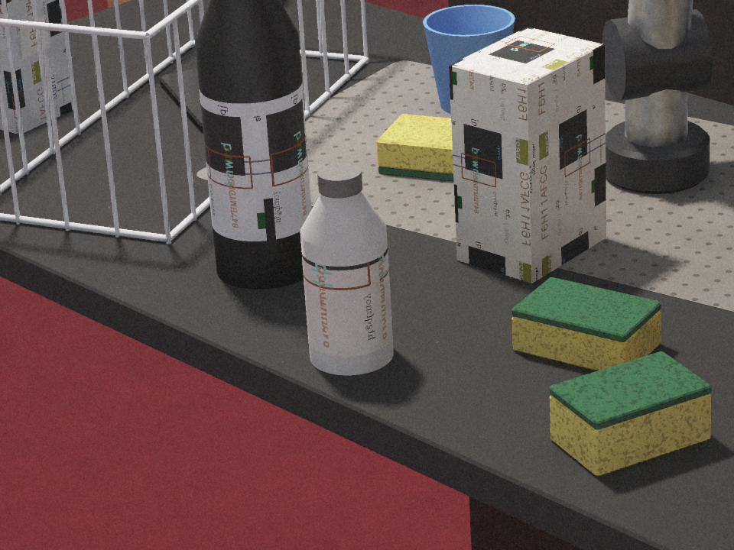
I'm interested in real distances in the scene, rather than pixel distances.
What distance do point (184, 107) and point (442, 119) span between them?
0.788 ft

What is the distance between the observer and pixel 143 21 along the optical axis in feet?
6.755

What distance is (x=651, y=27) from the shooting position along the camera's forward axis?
1.737 metres

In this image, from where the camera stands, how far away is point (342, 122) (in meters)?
1.964

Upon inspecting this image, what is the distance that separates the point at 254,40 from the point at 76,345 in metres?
2.099

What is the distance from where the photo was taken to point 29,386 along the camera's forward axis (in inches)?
138.59

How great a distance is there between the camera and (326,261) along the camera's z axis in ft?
4.965

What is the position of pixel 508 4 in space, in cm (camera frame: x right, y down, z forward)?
(16.3, -31.3, 258.7)

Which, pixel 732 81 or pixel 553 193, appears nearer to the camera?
pixel 553 193

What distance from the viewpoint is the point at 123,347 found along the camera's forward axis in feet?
11.888

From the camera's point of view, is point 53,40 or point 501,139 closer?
point 501,139

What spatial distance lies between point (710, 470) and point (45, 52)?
0.634 m

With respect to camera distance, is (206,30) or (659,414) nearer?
(659,414)

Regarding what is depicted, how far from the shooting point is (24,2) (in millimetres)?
1947

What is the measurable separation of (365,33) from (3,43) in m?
0.342

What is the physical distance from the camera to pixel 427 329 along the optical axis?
160.4 cm

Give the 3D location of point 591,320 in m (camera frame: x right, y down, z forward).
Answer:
(0.153, 0.031, 1.530)
